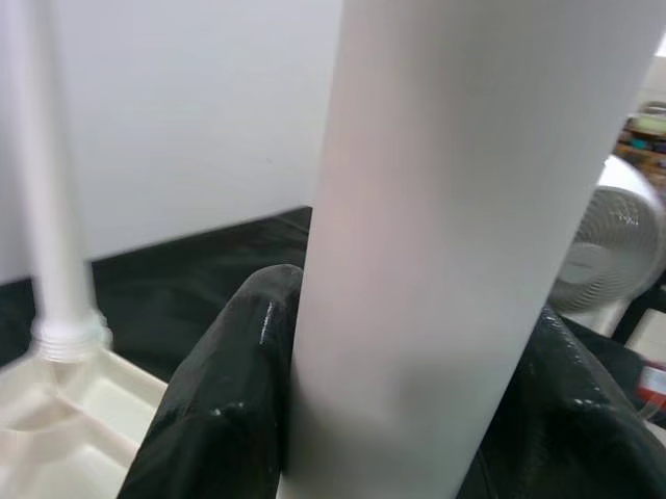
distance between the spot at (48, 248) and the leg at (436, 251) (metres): 0.504
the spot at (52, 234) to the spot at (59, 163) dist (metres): 0.075
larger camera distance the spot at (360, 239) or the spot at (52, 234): spot at (52, 234)
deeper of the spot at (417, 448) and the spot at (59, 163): spot at (59, 163)
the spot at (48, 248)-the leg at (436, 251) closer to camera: leg at (436, 251)
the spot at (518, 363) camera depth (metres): 0.063
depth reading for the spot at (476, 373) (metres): 0.058
